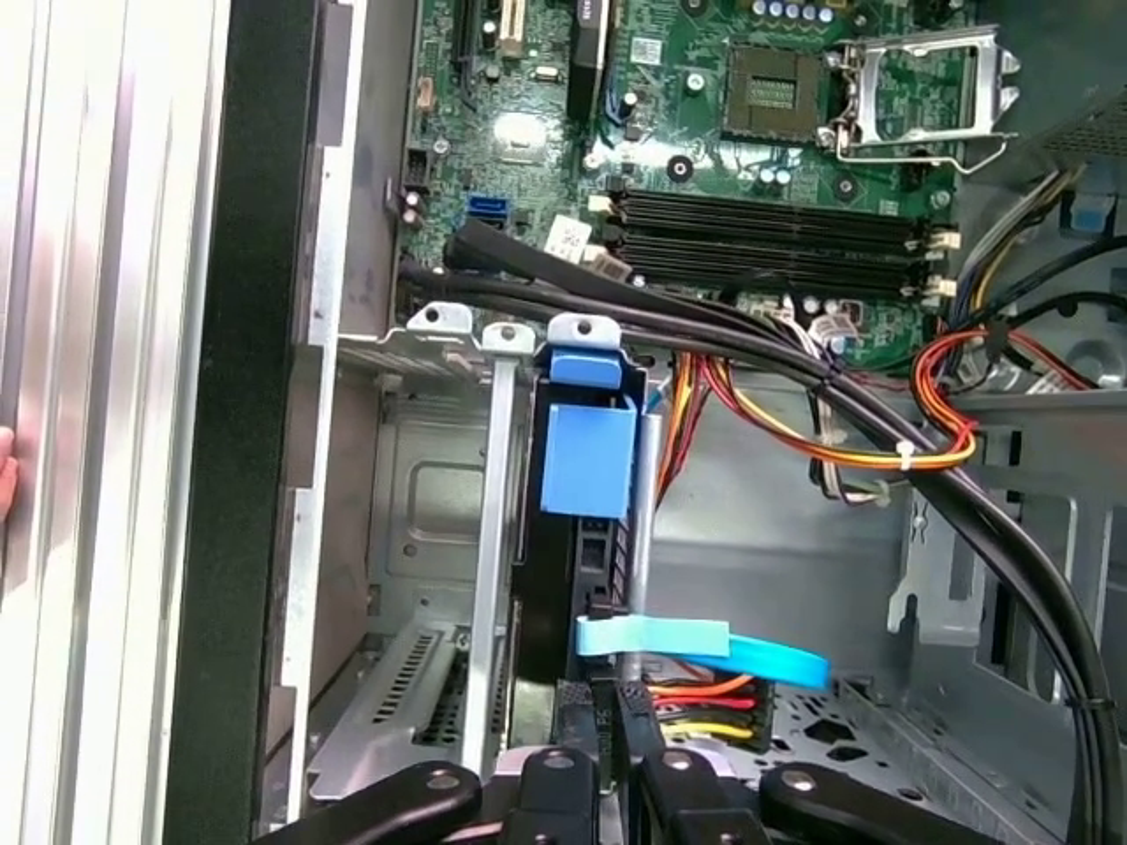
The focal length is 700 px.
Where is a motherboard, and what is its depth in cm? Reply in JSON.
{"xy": [655, 122], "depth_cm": 30.6}
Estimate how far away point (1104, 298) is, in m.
0.320
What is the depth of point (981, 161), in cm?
29.7
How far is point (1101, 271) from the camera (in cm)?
32.3
